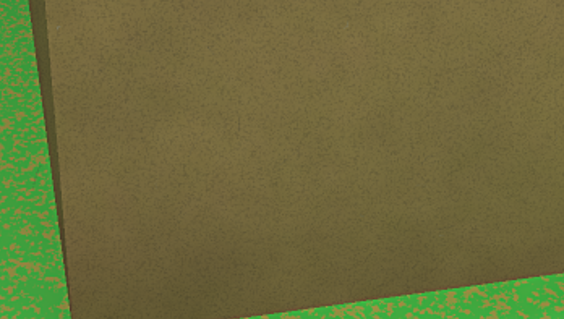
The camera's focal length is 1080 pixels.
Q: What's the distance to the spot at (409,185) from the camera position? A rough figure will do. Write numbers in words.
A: forty-seven centimetres
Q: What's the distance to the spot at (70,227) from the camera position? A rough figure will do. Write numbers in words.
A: forty-four centimetres
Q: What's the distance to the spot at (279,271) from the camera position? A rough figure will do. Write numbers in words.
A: forty-eight centimetres
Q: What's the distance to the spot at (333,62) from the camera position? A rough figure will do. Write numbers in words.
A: forty-two centimetres
